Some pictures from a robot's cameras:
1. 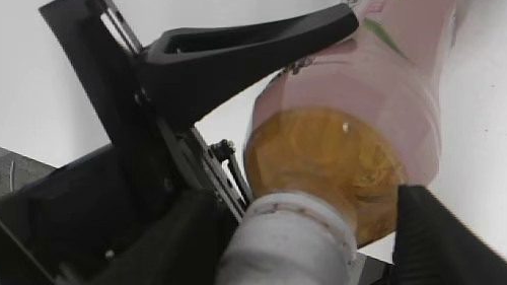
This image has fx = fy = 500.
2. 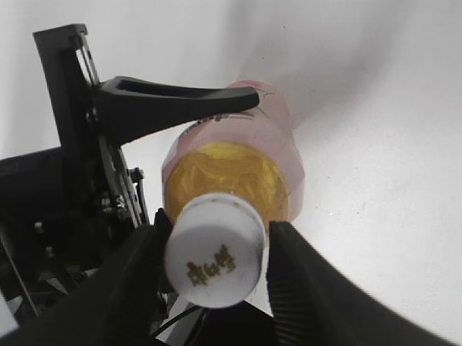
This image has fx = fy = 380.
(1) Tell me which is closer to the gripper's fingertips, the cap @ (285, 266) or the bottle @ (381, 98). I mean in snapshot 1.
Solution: The cap.
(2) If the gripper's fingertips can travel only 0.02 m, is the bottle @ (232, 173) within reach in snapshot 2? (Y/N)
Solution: N.
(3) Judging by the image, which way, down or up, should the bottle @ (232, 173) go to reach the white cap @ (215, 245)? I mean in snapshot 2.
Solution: Down.
